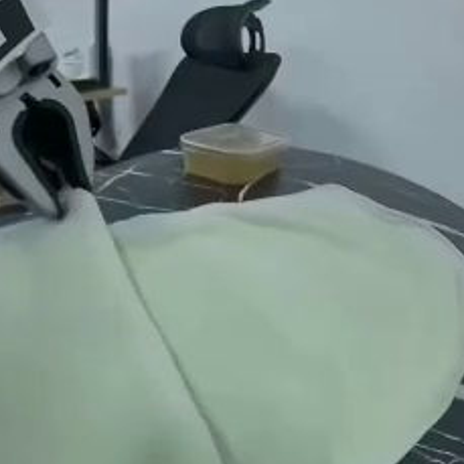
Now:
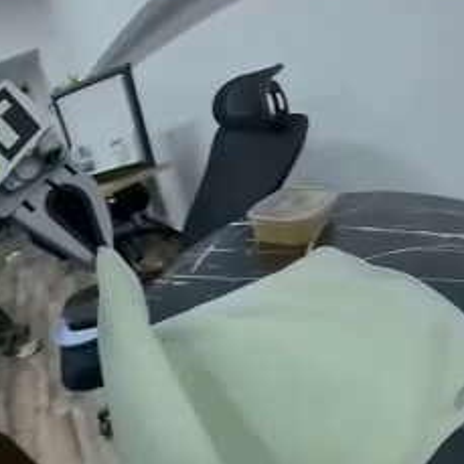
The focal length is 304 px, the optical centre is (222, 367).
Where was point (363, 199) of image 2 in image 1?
[320, 159]
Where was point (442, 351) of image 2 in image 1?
[378, 335]
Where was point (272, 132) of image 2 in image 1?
[239, 69]
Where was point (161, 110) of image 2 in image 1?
[131, 35]
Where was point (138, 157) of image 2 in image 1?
[92, 73]
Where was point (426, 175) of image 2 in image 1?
[394, 156]
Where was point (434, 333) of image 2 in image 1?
[372, 311]
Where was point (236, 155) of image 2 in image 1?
[195, 86]
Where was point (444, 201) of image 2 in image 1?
[408, 183]
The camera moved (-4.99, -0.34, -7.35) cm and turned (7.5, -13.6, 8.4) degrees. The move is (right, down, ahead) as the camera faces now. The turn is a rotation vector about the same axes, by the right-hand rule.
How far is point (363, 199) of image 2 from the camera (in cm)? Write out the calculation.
In image 1: (320, 159)
Lens distortion: too large to triangulate
Depth ~ 56.0 cm
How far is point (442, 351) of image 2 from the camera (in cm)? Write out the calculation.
In image 1: (378, 335)
Lens distortion: too large to triangulate
Depth ~ 25.9 cm
